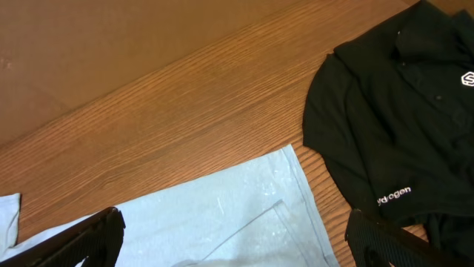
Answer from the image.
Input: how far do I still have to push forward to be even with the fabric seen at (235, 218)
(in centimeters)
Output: 18.4 cm
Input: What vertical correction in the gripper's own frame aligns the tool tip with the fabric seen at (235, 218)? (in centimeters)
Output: 17.7 cm down
